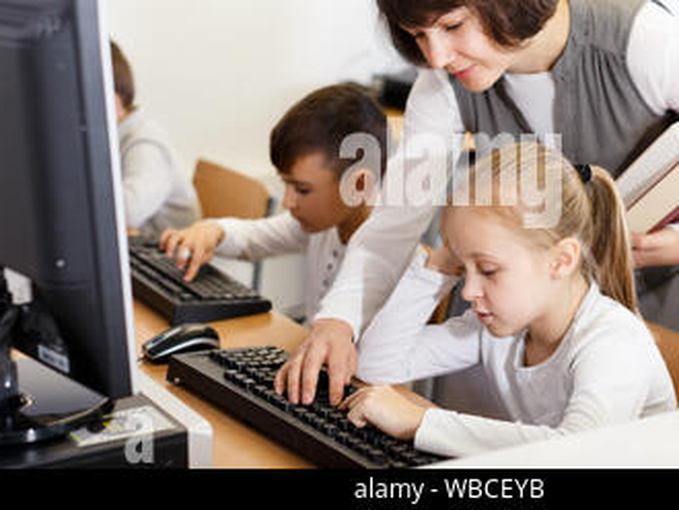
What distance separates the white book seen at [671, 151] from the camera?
Approx. 96.3 in

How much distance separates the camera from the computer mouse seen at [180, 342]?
Approx. 93.1 in

